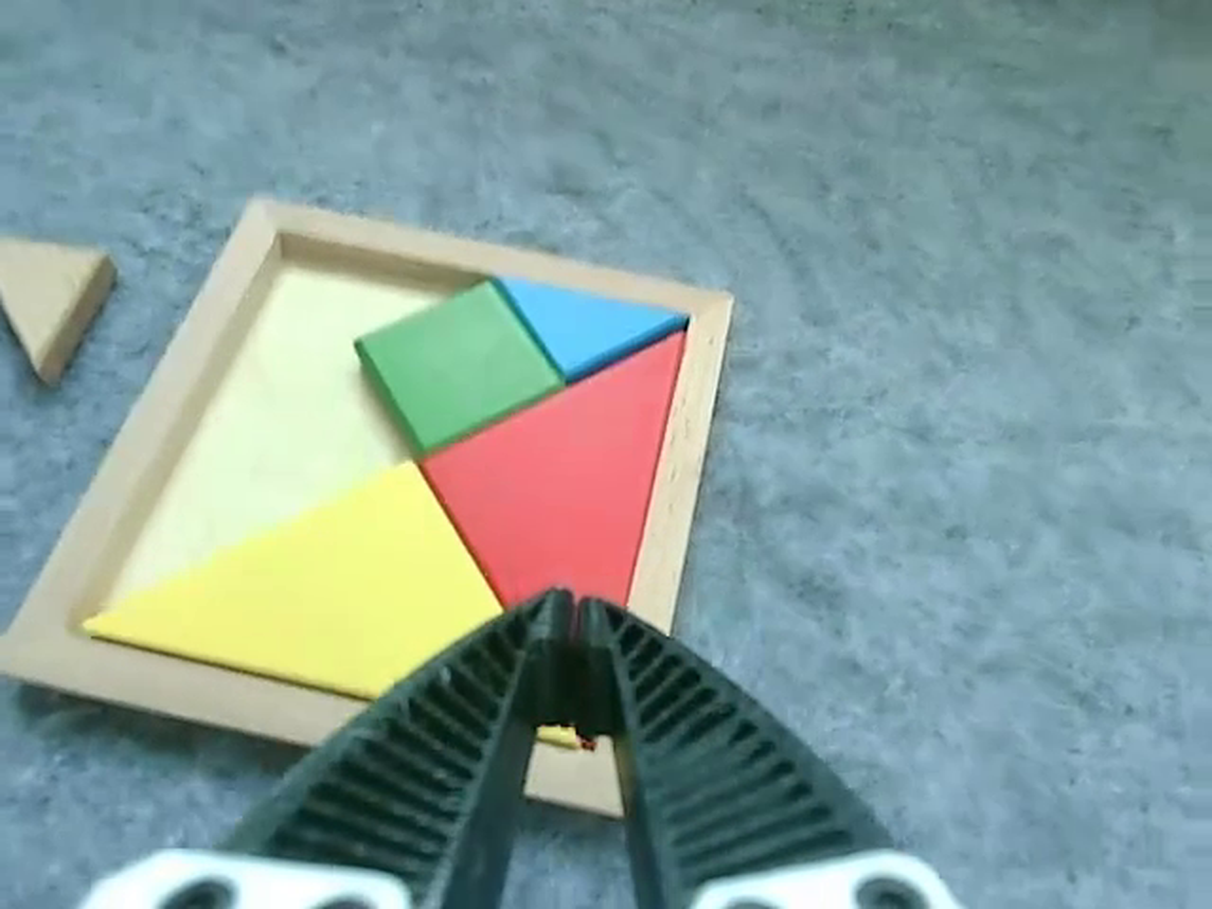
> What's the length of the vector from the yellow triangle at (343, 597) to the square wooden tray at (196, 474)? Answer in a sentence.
The yellow triangle at (343, 597) and the square wooden tray at (196, 474) sit about 1.9 inches from each other.
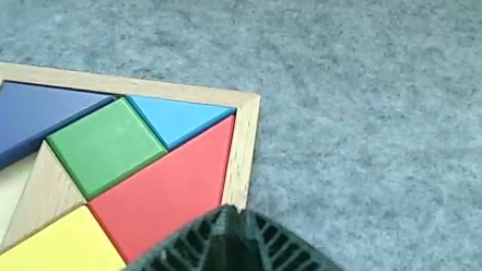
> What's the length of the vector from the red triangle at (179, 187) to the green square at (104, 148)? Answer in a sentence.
The red triangle at (179, 187) and the green square at (104, 148) sit about 1.4 inches from each other.
